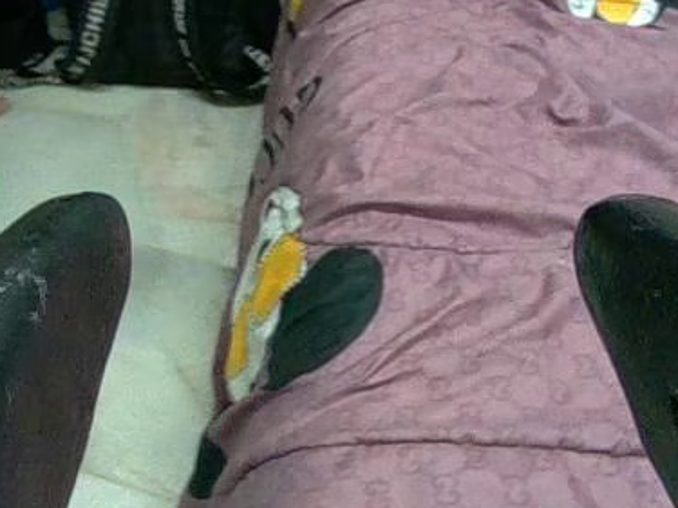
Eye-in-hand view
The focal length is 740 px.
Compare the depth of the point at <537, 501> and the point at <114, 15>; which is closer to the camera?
The point at <537, 501>
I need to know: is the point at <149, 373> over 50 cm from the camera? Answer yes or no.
Yes
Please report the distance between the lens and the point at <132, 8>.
106.9 cm
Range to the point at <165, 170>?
108.4 cm
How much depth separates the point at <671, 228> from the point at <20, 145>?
101.1 cm
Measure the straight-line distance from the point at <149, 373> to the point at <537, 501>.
60.9 cm
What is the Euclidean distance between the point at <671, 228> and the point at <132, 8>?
110.8 cm
